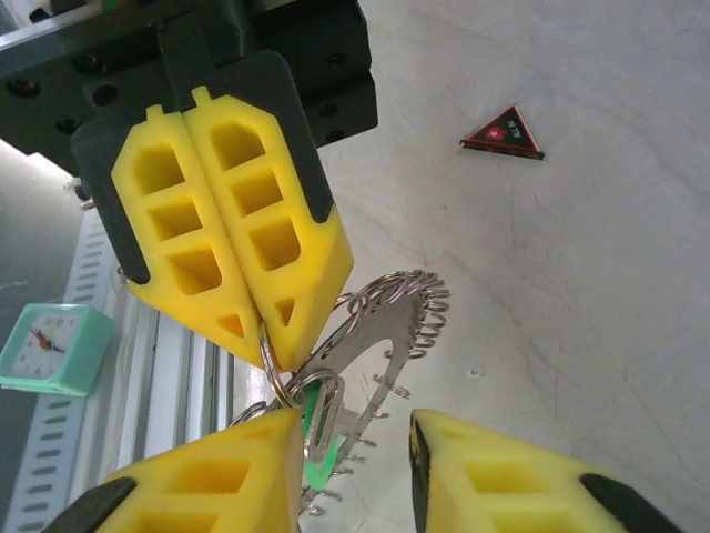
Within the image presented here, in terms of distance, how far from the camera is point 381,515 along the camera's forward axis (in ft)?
0.826

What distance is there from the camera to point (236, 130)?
98 millimetres

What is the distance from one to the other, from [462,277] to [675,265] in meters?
0.145

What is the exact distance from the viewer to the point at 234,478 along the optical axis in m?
0.073

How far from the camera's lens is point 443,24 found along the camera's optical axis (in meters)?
0.473

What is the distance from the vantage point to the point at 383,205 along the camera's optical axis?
1.190ft

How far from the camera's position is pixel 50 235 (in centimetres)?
39.9

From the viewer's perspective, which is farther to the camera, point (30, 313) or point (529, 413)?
point (30, 313)

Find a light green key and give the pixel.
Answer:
(323, 464)

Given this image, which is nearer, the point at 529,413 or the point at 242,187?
the point at 242,187

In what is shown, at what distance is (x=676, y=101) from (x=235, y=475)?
1.508ft

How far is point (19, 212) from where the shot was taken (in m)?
0.422

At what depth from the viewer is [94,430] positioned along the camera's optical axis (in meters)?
0.302

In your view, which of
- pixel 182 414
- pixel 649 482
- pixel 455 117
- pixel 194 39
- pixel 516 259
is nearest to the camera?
pixel 194 39

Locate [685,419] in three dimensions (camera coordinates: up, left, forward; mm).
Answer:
(-89, -197, 253)

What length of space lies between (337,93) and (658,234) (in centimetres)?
28.8

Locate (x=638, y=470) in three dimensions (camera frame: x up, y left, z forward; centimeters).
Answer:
(-11.4, -16.3, 24.4)

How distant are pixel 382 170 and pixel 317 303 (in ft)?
0.980
